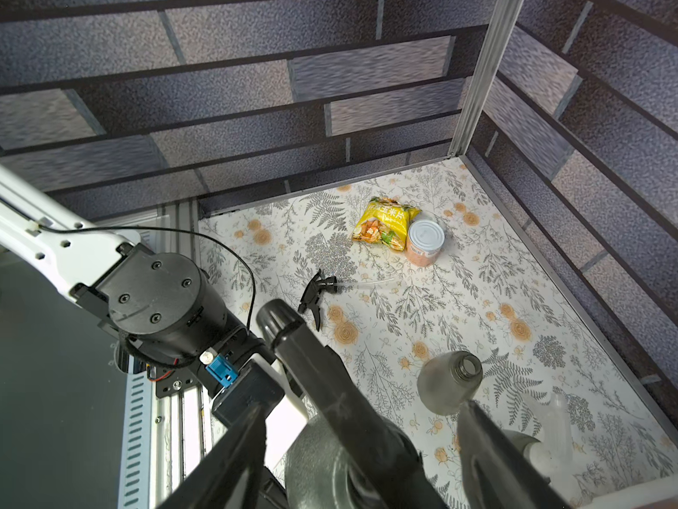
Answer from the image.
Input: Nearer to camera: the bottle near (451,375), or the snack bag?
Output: the bottle
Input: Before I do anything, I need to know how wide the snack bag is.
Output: ~103 mm
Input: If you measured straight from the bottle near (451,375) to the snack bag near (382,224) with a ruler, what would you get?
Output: ~328 mm
